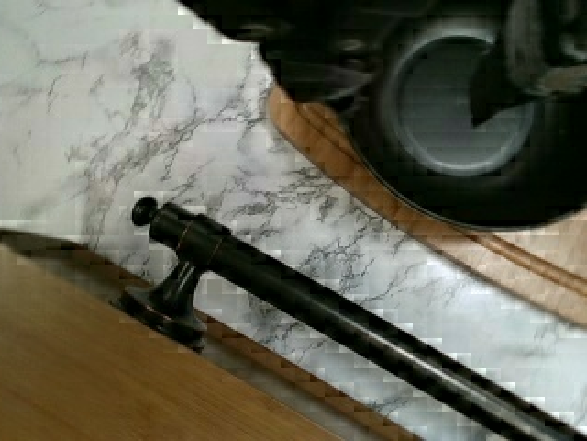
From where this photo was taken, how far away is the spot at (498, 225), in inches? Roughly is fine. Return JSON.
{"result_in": 11}
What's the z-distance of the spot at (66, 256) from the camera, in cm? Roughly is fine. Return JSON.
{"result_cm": 35}
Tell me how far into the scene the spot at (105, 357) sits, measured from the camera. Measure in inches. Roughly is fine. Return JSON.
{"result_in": 9}
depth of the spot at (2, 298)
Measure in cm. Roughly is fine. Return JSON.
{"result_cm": 24}
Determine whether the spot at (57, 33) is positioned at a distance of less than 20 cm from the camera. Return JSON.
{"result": false}
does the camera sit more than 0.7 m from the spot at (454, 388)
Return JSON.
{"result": false}
